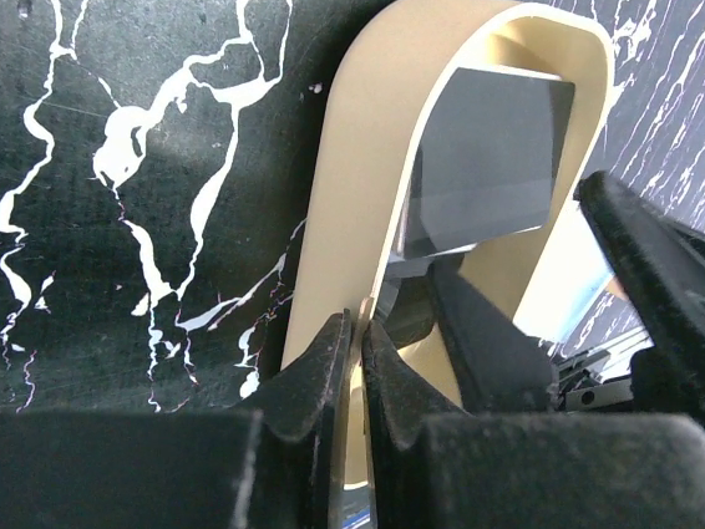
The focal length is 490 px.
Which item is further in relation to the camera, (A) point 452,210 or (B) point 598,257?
(B) point 598,257

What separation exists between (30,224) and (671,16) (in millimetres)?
325

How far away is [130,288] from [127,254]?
11 mm

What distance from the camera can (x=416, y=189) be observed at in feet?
0.483

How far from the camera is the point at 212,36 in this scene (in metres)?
0.118

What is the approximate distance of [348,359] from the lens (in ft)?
0.340

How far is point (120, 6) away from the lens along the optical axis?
10.3 centimetres

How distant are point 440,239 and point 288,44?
3.10 inches

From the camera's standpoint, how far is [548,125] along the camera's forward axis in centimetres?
17.2

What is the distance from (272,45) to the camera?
12.9 centimetres

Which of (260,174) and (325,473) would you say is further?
(260,174)

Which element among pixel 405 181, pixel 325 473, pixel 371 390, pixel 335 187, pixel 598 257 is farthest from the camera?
pixel 598 257

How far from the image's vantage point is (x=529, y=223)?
7.63 inches

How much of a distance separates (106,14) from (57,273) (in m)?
0.063

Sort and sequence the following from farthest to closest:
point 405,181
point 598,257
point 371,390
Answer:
point 598,257 > point 405,181 > point 371,390

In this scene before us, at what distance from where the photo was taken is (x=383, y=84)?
4.89 inches

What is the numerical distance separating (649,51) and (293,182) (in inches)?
9.47

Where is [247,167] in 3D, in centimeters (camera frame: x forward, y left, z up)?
(14.3, 3.1, 2.8)

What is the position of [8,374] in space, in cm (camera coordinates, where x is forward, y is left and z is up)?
(12.9, 9.1, -2.9)

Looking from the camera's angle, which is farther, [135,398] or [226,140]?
[135,398]

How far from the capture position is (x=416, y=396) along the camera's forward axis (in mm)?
84

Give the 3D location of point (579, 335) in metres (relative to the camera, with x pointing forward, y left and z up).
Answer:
(0.494, -0.233, -0.073)

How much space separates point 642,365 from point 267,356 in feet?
0.459
